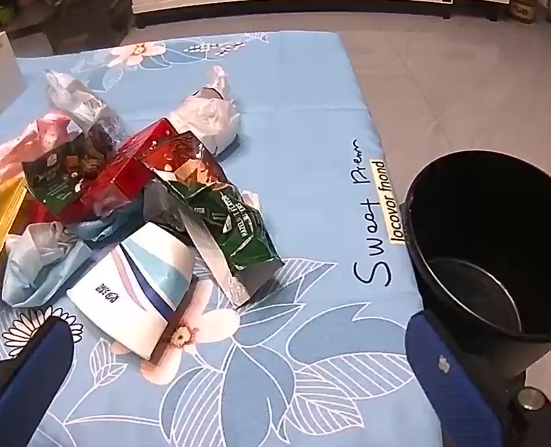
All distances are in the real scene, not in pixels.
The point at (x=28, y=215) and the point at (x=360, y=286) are twenty-nine centimetres apart.
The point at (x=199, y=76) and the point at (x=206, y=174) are thirty-one centimetres apart.
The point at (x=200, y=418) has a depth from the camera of twenty-four centimetres.
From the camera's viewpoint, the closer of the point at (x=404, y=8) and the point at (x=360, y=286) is the point at (x=360, y=286).
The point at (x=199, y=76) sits fifty-four centimetres from the camera.
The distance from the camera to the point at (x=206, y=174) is twenty-nine centimetres.
